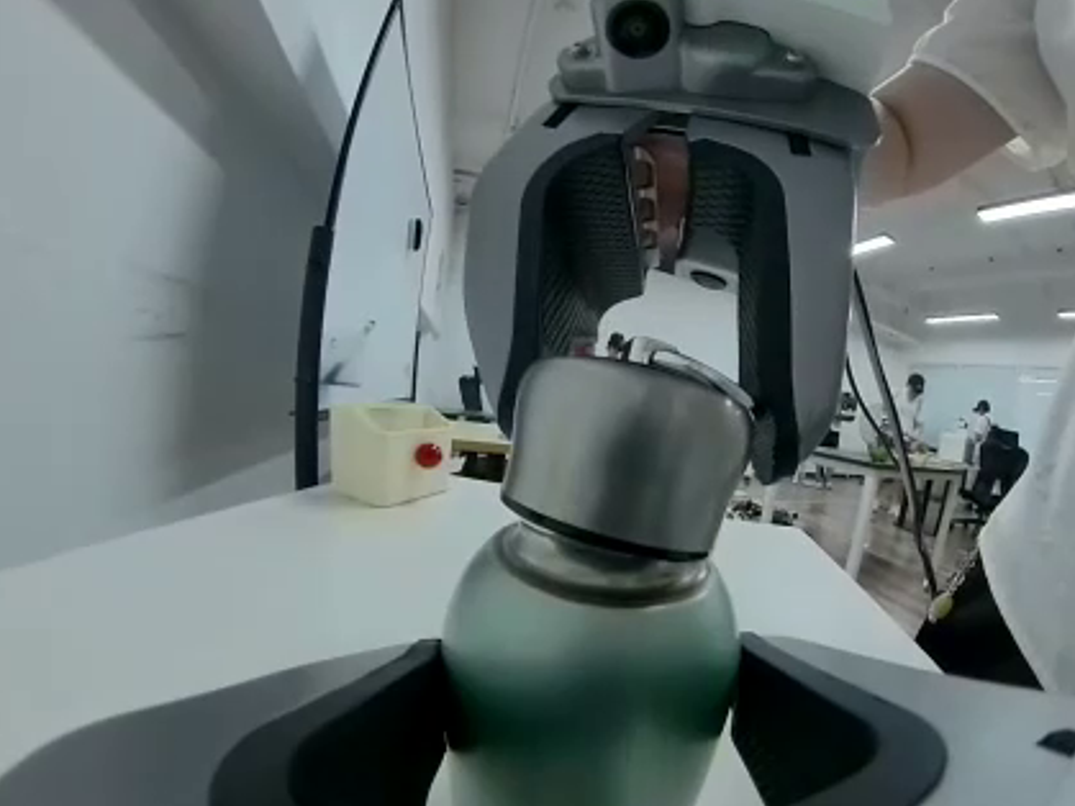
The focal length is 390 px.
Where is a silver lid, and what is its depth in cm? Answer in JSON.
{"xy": [624, 458], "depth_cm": 7.0}
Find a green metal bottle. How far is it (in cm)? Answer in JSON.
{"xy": [586, 735], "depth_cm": 7.1}
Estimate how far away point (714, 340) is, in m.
4.540
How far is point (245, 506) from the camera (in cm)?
31.5
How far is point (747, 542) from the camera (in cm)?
41.6
